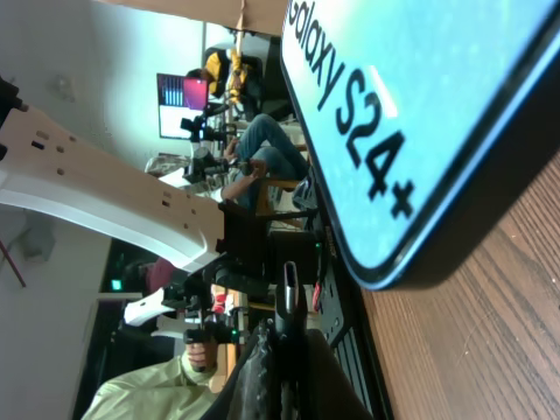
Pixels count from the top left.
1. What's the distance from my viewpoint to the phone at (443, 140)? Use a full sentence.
The distance from the camera to the phone at (443, 140) is 3.1 centimetres.
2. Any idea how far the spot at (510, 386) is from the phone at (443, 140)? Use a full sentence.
The distance separating the spot at (510, 386) and the phone at (443, 140) is roughly 22.5 centimetres.
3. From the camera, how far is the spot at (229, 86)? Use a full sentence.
The distance between the lens and the spot at (229, 86) is 301.0 centimetres.
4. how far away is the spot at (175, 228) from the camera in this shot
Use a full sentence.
The spot at (175, 228) lies at roughly 34.4 centimetres from the camera.
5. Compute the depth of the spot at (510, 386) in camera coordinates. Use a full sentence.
From where the picture was taken, the spot at (510, 386) is about 19.8 centimetres away.
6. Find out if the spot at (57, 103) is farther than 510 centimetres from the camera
no
